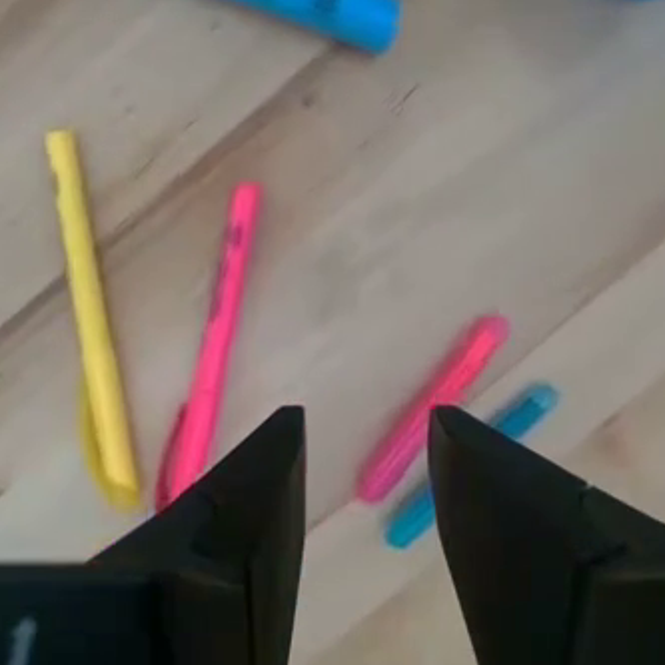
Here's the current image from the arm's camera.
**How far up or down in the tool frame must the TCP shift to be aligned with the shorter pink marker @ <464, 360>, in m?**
down: 0.041

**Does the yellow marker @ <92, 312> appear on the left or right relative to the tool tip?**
left

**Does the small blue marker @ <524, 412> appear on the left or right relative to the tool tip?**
right

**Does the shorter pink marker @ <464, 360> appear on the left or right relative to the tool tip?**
right

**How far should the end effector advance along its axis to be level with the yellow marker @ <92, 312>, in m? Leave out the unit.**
0.115

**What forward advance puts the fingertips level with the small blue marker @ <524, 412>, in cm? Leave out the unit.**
13.3

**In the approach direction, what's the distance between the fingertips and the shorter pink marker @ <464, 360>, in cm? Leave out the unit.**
13.2

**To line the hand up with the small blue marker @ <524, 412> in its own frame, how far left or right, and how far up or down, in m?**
right: 0.073 / down: 0.064

